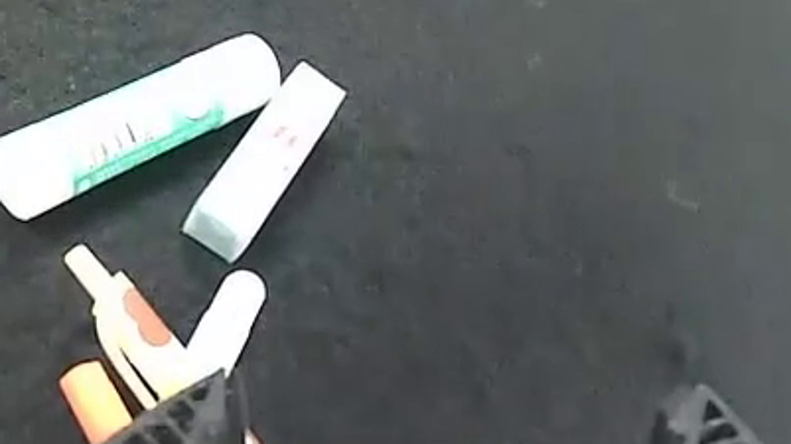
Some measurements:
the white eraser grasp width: 16 mm
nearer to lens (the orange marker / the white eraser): the orange marker
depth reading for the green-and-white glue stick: 226 mm
